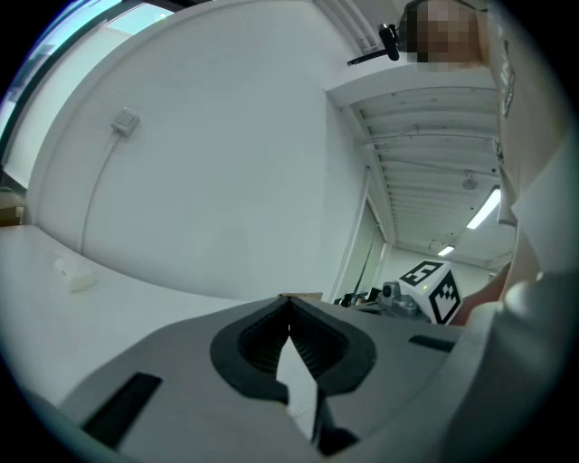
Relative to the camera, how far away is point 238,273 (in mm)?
617

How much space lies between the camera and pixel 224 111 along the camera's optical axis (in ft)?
1.400

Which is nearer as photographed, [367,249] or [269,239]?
[269,239]

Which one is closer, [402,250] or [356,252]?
[356,252]

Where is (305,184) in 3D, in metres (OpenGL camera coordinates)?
(0.100, 0.293, -0.833)

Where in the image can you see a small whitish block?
[74, 274]

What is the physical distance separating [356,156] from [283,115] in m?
1.108

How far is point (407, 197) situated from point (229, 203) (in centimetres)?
296.8

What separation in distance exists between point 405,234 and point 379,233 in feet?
4.002

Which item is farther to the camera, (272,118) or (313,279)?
(313,279)

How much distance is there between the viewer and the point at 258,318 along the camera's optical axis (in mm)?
69

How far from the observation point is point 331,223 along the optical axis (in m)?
1.151

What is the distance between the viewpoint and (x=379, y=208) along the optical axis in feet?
8.130

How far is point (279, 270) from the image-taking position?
2.643 ft

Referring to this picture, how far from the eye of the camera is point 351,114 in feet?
3.266

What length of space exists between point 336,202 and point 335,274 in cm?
78.3

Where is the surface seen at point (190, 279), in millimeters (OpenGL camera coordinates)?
(-401, -202, -464)

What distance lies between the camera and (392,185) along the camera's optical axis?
6.622 ft
